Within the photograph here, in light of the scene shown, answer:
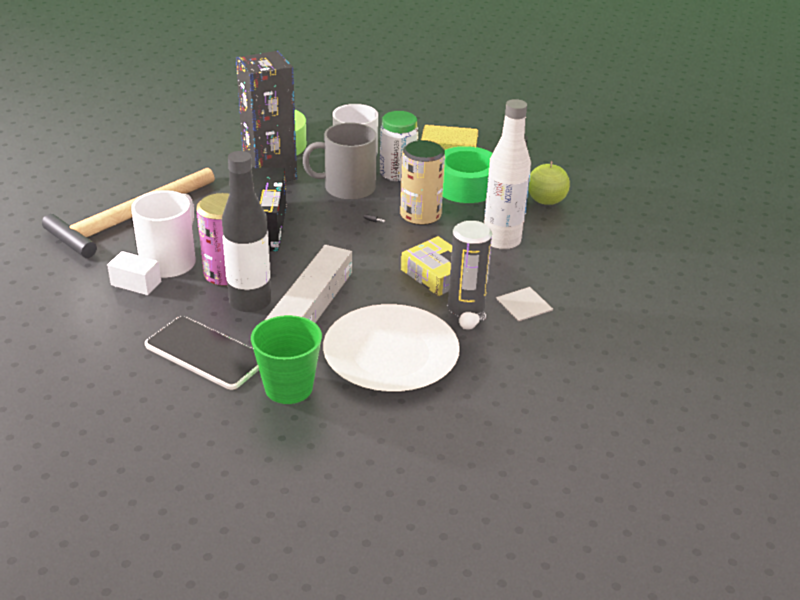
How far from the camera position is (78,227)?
4.987 ft

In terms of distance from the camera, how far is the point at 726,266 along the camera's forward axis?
5.024ft

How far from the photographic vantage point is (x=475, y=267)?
4.433 feet

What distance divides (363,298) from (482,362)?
8.36 inches

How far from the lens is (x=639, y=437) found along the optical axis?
48.32 inches

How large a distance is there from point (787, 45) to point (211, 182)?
136.9cm

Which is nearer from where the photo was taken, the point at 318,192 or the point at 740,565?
the point at 740,565

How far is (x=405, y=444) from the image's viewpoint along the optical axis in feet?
3.955

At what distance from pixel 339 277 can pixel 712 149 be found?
80.9 centimetres

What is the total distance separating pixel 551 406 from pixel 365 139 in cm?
62.5

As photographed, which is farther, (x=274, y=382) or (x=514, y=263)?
(x=514, y=263)

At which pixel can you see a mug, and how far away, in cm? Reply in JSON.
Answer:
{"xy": [347, 162], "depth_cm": 161.5}

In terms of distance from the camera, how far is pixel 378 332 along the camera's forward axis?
1370mm

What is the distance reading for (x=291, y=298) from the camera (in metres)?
1.366

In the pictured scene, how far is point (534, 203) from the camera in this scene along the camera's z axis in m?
1.663

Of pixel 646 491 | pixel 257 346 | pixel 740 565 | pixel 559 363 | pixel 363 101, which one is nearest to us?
pixel 740 565

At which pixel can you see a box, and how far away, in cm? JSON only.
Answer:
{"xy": [429, 264], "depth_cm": 145.5}

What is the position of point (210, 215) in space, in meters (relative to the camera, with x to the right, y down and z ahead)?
(-0.262, -0.117, 1.379)

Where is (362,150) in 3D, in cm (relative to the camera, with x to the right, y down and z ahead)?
(-6.0, -24.1, 160.8)
